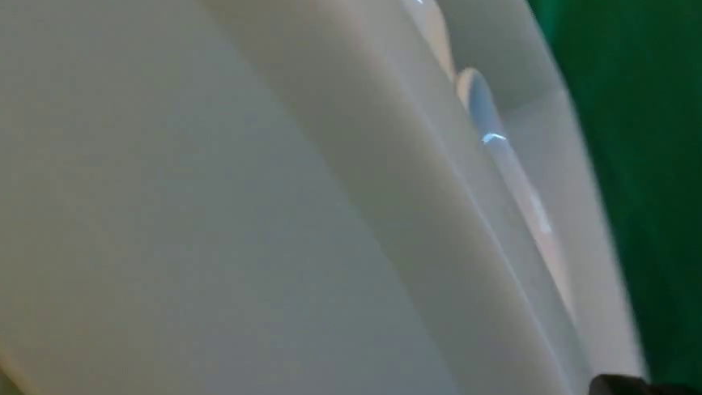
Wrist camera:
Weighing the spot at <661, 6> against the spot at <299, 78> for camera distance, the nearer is the spot at <299, 78>.
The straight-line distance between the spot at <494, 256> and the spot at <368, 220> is 18 mm.
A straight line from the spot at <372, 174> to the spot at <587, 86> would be 568 mm long.
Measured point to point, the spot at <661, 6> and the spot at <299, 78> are 558 mm apart.
